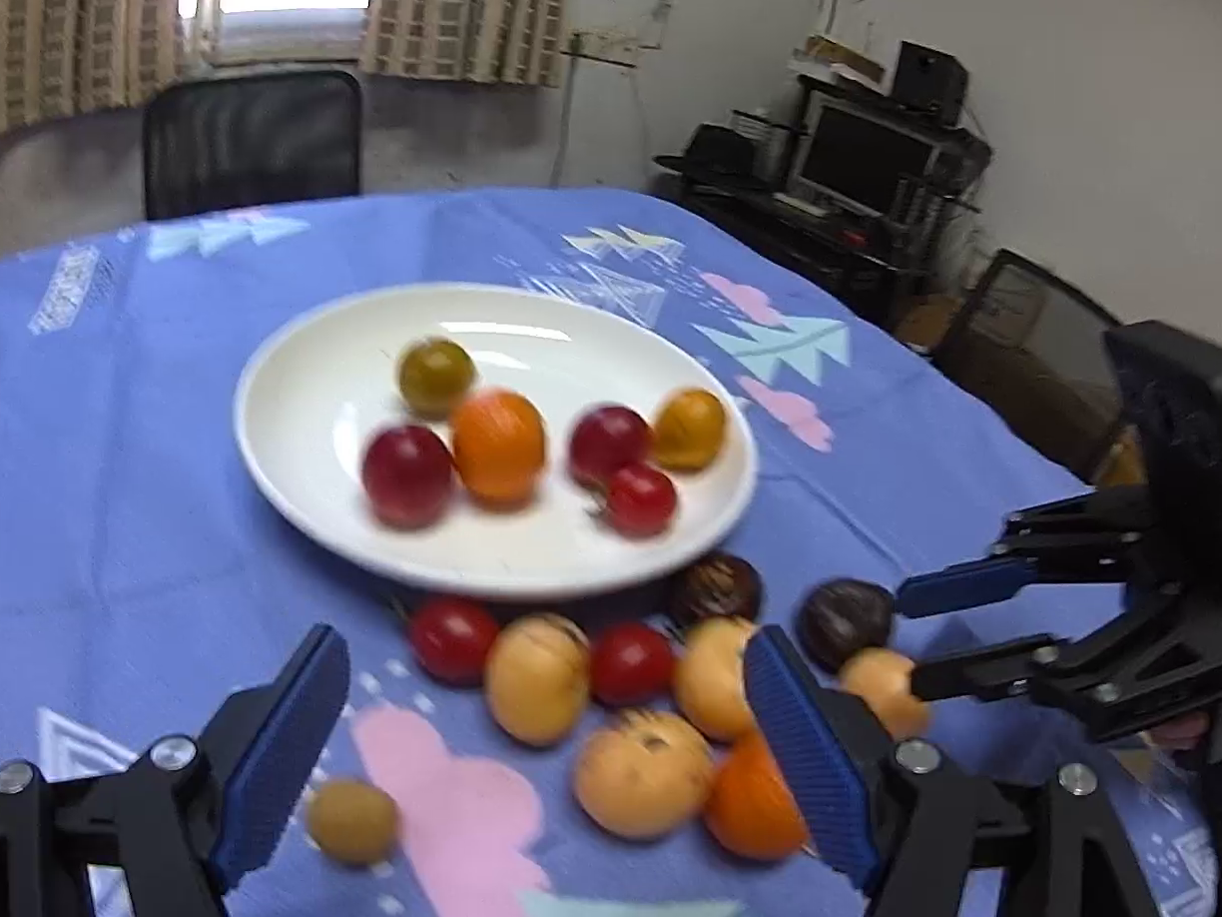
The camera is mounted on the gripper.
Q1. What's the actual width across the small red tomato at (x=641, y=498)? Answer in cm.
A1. 3.2 cm

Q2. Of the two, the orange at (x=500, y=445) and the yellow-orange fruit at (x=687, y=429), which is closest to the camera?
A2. the orange

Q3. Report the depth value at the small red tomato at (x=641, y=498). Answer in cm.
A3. 25.6 cm

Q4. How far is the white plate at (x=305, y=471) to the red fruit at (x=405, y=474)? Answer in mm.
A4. 61 mm

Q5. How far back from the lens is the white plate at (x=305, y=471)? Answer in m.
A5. 0.264 m

